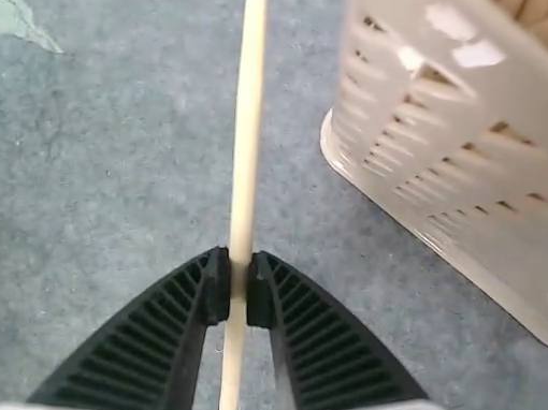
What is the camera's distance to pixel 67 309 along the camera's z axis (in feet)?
0.728

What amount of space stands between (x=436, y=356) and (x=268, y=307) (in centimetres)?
12.2

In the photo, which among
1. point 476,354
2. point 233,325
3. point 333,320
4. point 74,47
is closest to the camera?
point 333,320

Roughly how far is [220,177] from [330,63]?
7.4cm

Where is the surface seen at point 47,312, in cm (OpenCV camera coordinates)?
(-10.2, 4.9, 22.2)

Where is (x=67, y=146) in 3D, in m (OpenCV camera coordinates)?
(-0.098, -0.028, 0.230)

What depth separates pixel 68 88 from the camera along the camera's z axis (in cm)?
23.2

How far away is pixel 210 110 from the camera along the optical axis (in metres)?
0.226

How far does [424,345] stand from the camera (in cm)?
21.0

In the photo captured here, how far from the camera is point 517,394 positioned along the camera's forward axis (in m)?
0.205

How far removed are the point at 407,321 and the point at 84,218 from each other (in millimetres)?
152

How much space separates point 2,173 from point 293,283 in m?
0.177

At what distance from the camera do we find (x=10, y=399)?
0.721 feet

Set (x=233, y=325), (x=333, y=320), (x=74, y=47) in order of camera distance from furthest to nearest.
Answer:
(x=74, y=47) → (x=233, y=325) → (x=333, y=320)

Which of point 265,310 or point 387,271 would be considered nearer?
point 265,310

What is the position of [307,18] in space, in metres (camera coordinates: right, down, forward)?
(0.016, -0.089, 0.227)

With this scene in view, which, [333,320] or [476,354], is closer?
[333,320]

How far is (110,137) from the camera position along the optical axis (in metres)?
0.228

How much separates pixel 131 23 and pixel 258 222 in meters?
0.116

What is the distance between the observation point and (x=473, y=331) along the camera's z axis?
20.9 cm

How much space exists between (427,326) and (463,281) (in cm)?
2.5

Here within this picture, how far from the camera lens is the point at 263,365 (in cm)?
21.4
